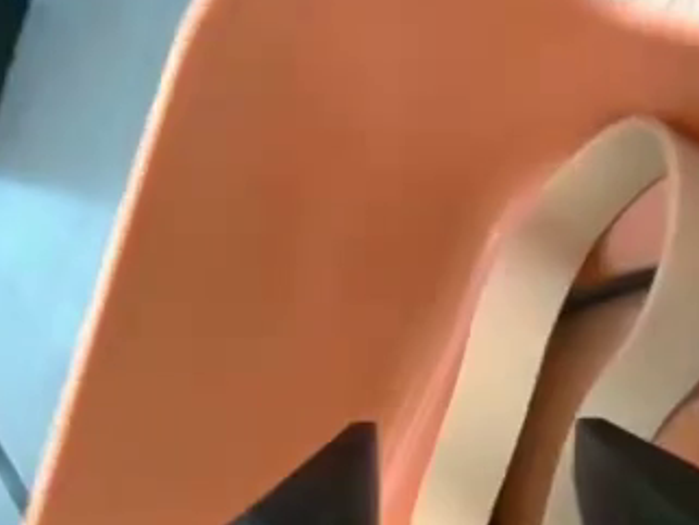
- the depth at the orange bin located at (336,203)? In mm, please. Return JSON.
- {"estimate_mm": 131}
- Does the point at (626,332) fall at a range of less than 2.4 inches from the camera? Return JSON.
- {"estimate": false}
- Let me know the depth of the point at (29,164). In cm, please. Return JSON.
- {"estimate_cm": 206.5}
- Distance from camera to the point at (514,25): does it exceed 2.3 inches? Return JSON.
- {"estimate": true}
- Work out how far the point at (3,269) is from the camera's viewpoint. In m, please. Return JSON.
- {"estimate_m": 2.104}
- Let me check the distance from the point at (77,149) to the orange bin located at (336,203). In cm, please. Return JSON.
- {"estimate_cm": 191.7}
